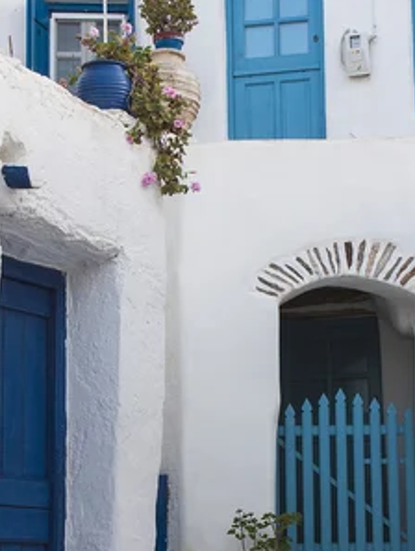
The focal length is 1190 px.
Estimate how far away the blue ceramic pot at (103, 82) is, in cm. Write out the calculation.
Endpoints: (75, 86), (131, 86)
Real size ≈ 25.6 cm
Size in pixels = 131 − 75 = 56 px
Depth = focal length × real size ÷ size in pixels = 1190 × 25.6 ÷ 56 = 544.0 cm
